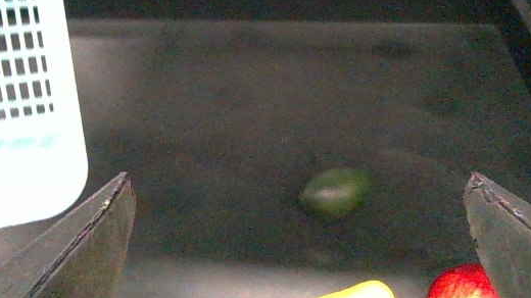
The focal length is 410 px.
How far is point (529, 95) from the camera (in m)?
0.61
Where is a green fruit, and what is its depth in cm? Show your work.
Pixel: (335, 192)
Endpoints: (314, 214), (358, 170)
Span in the image = √((358 - 314)² + (214 - 170)²) = 62 px
Physical span ≈ 7.8 cm
Depth = focal length × physical span / span in the image = 410 × 7.8 / 62 = 51.6 cm
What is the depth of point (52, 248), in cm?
7.1
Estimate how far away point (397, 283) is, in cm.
43.7
